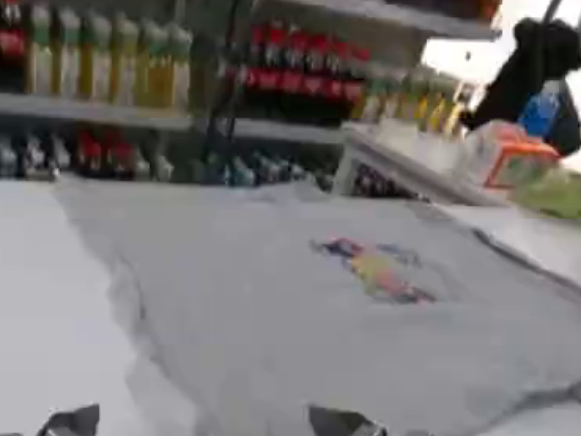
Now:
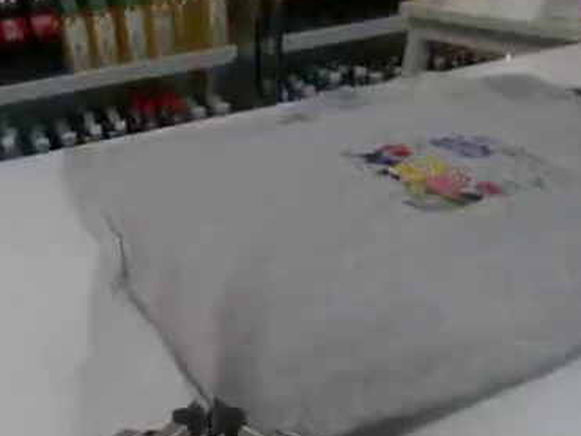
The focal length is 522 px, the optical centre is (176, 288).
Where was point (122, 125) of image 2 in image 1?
[65, 158]
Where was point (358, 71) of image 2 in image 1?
[295, 169]
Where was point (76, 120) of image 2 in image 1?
[19, 141]
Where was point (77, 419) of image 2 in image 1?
out of view
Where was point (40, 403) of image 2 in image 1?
out of view
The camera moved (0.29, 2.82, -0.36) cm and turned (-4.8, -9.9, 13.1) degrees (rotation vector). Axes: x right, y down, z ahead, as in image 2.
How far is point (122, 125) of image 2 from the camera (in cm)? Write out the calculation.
In image 1: (65, 158)
Lens distortion: small
Corrected for the turn = (65, 158) rotated by (4.8, 9.9, -13.1) degrees = (123, 133)
Disparity in y = 133 - 125 = 8 px, too small to triangulate
Depth by eye ≈ 138.6 cm
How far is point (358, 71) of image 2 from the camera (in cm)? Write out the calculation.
In image 1: (295, 169)
Lens distortion: small
Corrected for the turn = (295, 169) rotated by (4.8, 9.9, -13.1) degrees = (360, 78)
Disparity in y = 78 - 71 = 7 px, too small to triangulate
Depth by eye ≈ 150.4 cm
